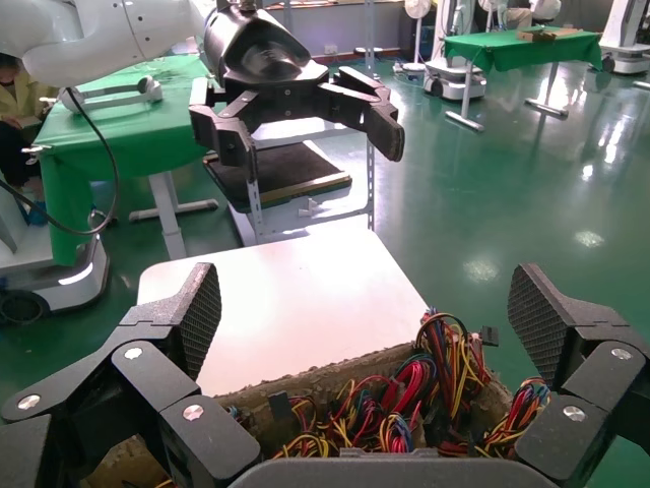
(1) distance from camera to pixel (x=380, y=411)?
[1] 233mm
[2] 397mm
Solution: 2
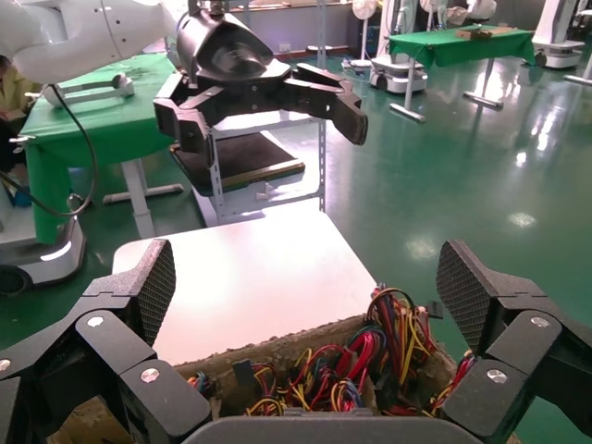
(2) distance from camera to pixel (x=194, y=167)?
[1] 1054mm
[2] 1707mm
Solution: 2
